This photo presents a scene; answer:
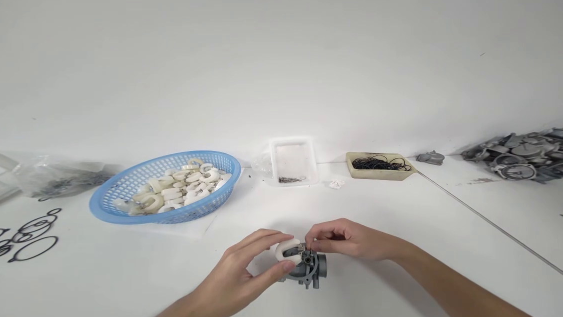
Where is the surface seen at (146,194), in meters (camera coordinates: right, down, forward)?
(-0.306, 0.109, 0.368)

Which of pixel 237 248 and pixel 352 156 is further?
pixel 352 156

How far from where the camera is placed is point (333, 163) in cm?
54.8

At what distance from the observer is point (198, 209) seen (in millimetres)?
317

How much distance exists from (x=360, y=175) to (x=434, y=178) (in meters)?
0.231

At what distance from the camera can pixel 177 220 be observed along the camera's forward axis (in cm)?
31.7

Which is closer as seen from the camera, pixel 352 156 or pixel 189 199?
pixel 189 199

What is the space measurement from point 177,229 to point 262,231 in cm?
23.1

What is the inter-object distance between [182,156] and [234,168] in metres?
0.200

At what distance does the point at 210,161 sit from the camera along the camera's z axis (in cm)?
47.7

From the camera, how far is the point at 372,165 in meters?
0.474

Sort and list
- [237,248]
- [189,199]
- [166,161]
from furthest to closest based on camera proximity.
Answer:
1. [166,161]
2. [189,199]
3. [237,248]

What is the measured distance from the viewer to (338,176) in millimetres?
482

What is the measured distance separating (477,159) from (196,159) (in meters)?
0.916

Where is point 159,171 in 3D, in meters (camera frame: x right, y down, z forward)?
(-0.338, 0.050, 0.456)

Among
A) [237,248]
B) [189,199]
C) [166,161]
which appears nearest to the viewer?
[237,248]

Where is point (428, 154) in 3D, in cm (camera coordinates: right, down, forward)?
(50.3, -1.7, 51.2)

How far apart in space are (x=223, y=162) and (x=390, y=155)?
52.5 cm

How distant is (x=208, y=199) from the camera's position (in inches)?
12.20

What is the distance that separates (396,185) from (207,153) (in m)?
0.552

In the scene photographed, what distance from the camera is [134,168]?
1.364 ft

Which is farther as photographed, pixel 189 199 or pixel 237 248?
pixel 189 199

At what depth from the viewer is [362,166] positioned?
481mm
